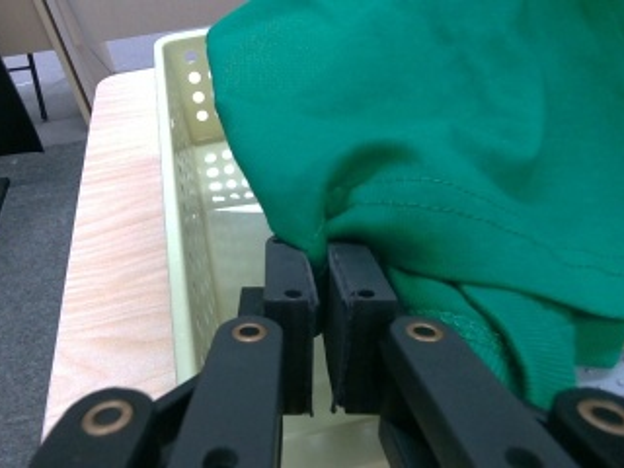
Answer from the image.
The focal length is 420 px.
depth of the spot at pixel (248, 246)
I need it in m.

0.261 m.

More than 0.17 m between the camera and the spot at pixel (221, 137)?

Yes.

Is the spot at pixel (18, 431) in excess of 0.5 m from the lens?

Yes.

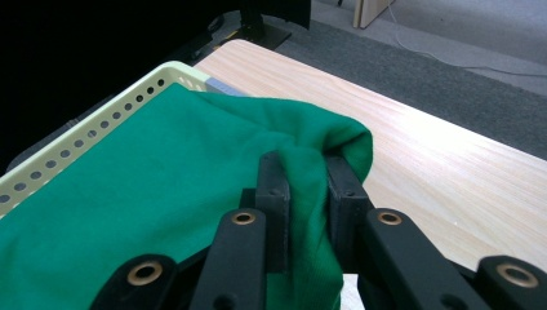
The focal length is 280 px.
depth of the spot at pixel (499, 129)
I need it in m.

1.122 m.

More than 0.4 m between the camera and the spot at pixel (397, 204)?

No.

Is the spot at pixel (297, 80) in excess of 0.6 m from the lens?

No.

